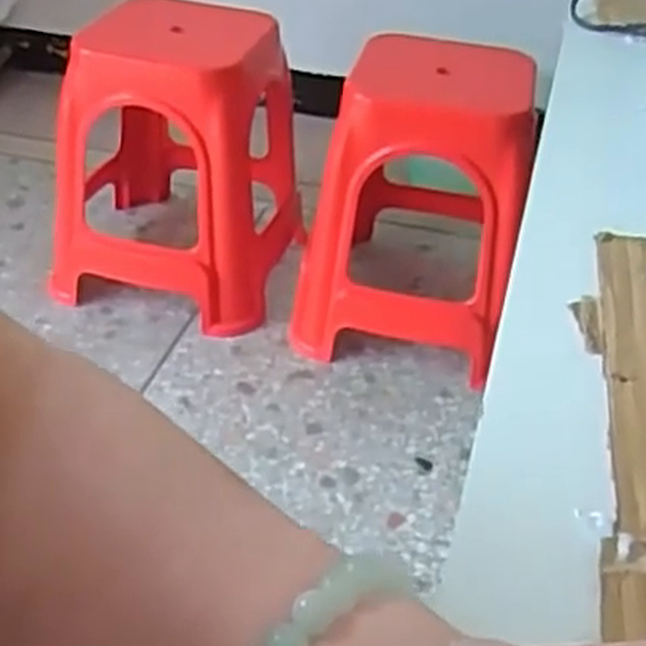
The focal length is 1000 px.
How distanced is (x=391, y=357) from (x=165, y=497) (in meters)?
1.497

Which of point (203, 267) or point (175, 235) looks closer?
point (203, 267)

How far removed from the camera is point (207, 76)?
62.06 inches

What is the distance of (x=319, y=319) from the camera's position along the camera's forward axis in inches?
67.87

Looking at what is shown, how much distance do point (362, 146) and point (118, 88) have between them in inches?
16.34

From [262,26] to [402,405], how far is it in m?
0.715

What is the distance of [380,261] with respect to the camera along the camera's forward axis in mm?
2069

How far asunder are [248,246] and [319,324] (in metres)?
0.189

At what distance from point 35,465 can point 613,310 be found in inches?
10.70

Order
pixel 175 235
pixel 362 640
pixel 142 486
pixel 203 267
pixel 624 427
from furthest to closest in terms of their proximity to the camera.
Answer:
pixel 175 235 → pixel 203 267 → pixel 624 427 → pixel 142 486 → pixel 362 640

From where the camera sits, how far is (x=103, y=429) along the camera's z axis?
273 mm

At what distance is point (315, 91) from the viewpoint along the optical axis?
2.606 m

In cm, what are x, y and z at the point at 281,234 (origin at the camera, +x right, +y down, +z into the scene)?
(-7.6, -16.4, 183.3)

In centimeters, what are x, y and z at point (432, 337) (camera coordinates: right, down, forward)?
(18.2, 2.2, 167.3)

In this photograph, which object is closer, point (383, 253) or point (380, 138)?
point (380, 138)

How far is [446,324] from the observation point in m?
1.636

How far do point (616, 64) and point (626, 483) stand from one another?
0.457m

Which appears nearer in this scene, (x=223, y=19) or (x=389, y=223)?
(x=223, y=19)

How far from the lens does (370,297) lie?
1677 millimetres

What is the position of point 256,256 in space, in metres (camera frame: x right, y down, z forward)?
(-0.120, -0.121, 1.803)

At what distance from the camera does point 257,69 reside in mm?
1813

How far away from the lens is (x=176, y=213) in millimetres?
2106

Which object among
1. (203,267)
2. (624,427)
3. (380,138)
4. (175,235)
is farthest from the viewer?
(175,235)
